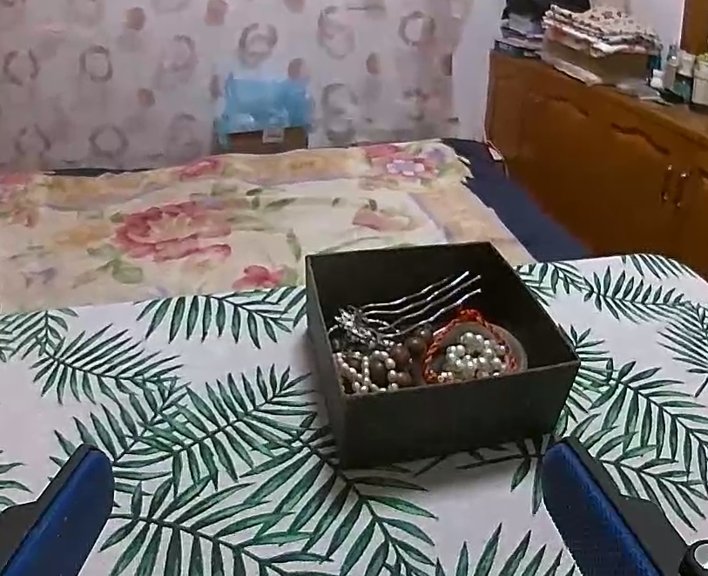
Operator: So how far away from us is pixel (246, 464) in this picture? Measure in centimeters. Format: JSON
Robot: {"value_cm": 26.9}
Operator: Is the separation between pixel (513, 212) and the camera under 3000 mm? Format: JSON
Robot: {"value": true}
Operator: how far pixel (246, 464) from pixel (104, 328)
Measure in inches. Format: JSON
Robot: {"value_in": 6.4}
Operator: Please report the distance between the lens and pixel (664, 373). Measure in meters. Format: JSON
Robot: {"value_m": 0.333}
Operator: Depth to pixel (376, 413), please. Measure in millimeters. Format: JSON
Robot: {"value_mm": 245}
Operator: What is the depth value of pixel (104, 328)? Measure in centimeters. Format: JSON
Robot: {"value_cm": 35.6}
